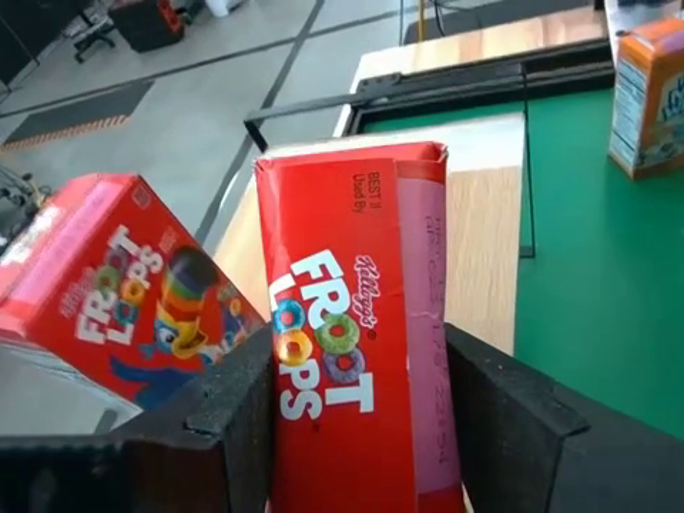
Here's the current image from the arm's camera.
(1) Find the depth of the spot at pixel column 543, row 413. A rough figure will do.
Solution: 7 cm.
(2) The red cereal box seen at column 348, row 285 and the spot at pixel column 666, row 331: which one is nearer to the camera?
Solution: The red cereal box seen at column 348, row 285.
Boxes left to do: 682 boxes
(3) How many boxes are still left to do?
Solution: 682 boxes
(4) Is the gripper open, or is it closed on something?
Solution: It's closed around a red box.
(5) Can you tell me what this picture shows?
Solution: A gripper's dark jaws are around a red Froot Loops box, with another red cereal box to the left, an orange box at the upper right, and a green and wooden surface behind.
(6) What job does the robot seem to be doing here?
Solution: Picking up or moving cereal boxes.
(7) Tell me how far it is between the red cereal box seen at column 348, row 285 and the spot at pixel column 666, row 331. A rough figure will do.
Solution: 34 cm.
